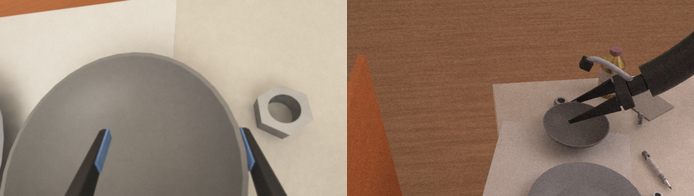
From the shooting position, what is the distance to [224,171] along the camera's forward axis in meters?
0.117

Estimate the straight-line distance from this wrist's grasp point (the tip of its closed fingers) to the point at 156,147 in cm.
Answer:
3.9

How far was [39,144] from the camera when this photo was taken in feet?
0.481

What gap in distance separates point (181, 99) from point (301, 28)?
0.411ft

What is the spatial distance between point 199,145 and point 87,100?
99mm

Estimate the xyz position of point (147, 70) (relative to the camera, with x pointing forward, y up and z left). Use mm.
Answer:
(150, 22, 20)

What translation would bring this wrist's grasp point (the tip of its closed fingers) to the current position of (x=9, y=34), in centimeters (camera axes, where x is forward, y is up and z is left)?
(12.7, 10.3, 21.1)

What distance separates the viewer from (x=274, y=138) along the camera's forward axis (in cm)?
14.3

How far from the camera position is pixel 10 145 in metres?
0.186

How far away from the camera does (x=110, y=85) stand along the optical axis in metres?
0.161

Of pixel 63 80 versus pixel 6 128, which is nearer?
pixel 63 80

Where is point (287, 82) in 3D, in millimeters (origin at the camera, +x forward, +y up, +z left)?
(155, 12, -92)

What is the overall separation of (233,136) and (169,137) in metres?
0.058

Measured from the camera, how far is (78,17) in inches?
9.15

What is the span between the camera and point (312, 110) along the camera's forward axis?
144mm

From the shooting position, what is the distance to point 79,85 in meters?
0.155

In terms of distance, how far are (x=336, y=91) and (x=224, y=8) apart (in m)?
0.122

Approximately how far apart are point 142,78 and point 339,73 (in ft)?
0.505

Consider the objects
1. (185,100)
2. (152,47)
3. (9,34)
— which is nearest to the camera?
(185,100)

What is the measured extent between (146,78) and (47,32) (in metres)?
0.167

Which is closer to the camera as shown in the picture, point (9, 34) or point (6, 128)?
point (6, 128)

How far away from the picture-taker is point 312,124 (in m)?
0.141

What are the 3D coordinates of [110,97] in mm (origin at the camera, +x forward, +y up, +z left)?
(165, 1, 54)

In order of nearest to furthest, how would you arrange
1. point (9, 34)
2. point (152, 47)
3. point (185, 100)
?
point (185, 100) < point (152, 47) < point (9, 34)
